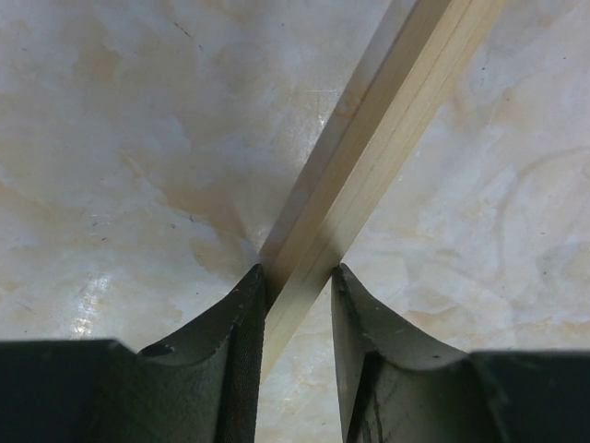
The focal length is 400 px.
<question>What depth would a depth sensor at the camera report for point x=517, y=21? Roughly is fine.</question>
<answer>121 millimetres or so.</answer>
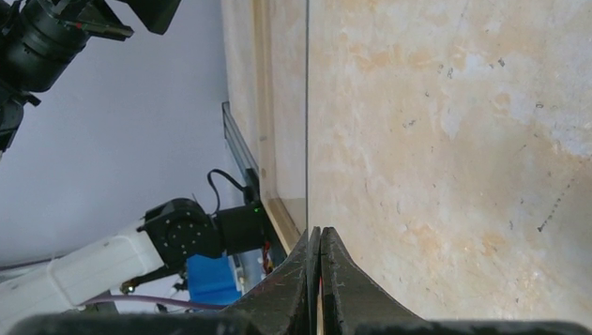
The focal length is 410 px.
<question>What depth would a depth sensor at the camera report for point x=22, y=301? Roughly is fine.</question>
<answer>465 millimetres or so.</answer>
